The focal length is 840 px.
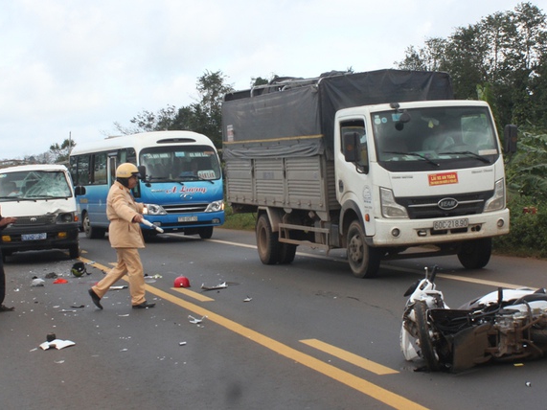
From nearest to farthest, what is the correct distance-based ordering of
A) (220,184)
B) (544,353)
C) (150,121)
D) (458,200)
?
(544,353) → (458,200) → (220,184) → (150,121)

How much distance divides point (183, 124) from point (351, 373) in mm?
41257

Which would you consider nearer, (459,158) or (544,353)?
(544,353)

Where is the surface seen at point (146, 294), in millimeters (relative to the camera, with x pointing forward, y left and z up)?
(12147, 1851, -1301)

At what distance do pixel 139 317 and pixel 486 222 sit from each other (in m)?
5.10

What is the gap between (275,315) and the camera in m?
9.73

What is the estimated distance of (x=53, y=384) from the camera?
6.82m

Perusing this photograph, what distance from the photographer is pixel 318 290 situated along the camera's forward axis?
1160cm

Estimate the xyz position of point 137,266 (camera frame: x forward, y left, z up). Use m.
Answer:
(10.84, 1.76, -0.80)

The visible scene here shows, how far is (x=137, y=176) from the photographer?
11.0 meters

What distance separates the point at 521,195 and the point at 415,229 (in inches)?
261

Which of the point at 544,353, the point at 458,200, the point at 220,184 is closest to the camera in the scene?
the point at 544,353

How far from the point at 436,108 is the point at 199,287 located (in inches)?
173

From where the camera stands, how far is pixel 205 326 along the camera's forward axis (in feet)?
30.5

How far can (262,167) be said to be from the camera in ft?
50.0

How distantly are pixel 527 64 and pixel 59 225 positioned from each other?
47.5 m

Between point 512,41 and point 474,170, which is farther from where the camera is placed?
point 512,41

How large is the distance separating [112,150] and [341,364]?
60.6 feet

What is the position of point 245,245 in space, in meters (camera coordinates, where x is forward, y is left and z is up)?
(20.10, 0.67, -0.98)

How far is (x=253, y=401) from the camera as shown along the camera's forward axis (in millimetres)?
6045

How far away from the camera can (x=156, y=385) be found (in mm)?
6659

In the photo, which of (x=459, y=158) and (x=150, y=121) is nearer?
(x=459, y=158)

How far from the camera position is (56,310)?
1098 centimetres
